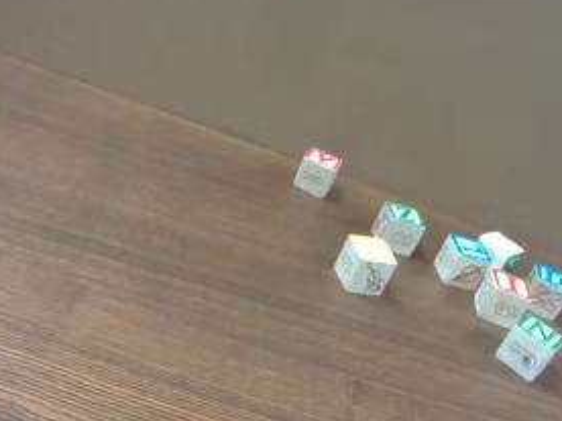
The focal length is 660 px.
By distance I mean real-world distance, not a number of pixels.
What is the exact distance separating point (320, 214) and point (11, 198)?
0.24 m

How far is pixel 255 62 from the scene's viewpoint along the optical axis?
59.5 cm

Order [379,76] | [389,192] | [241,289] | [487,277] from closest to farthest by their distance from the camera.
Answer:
[241,289], [487,277], [379,76], [389,192]

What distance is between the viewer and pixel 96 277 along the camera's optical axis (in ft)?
1.26

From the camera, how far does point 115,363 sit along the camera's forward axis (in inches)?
13.07

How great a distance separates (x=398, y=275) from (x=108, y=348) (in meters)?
0.24

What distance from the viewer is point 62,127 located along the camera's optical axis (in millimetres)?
521

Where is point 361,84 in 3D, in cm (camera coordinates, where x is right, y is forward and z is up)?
(7.2, 59.8, 11.4)

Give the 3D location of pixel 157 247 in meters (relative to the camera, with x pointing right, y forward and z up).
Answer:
(-0.081, 0.432, -0.024)

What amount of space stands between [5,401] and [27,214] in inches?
5.88

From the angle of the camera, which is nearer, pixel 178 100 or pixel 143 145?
pixel 143 145

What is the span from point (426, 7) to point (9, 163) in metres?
0.36

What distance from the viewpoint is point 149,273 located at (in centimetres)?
40.3

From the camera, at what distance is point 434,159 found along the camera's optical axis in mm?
626

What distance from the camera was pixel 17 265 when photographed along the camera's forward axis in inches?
14.52

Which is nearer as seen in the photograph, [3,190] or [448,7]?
[3,190]

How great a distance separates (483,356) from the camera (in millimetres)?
456
